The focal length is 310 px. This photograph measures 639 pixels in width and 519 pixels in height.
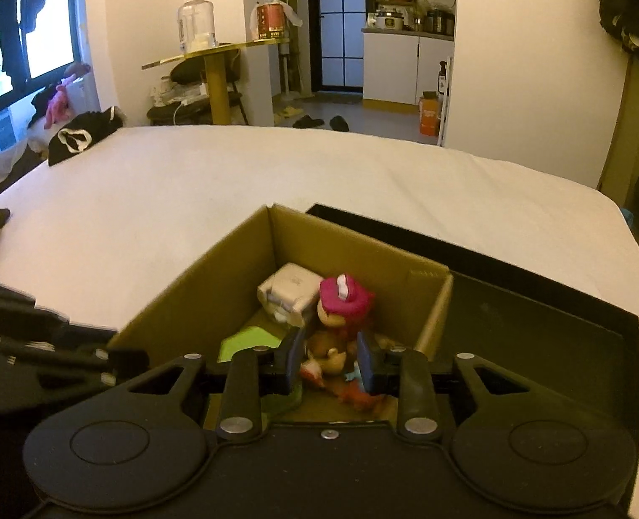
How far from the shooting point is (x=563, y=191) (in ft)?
1.560

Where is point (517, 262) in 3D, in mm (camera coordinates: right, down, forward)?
(247, 4, 337)

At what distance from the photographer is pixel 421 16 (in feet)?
6.709

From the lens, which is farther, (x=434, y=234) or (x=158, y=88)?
(x=158, y=88)

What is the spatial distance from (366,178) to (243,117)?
1.475 meters

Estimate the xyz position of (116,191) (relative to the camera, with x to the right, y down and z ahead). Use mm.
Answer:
(-428, -142, 551)

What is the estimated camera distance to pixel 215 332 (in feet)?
0.799

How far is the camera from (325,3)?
2.404 meters

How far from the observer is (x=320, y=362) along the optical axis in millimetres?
218

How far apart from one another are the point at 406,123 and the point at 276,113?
1.028 meters

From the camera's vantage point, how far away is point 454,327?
0.269 meters

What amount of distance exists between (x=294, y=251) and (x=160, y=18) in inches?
75.30

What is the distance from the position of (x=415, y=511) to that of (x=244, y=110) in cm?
194.1

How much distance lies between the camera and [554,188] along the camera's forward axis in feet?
1.592

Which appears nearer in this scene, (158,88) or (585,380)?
(585,380)

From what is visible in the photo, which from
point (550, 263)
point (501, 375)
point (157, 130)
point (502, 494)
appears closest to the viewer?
point (502, 494)

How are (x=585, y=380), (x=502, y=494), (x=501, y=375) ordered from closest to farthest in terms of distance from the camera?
(x=502, y=494), (x=501, y=375), (x=585, y=380)

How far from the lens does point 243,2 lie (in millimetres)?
1262

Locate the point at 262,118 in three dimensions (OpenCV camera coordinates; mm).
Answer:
(-362, -887, 1824)

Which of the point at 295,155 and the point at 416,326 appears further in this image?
the point at 295,155

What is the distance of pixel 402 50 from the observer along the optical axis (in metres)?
2.104

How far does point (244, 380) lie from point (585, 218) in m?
0.602

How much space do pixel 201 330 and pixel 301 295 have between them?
8.4 centimetres
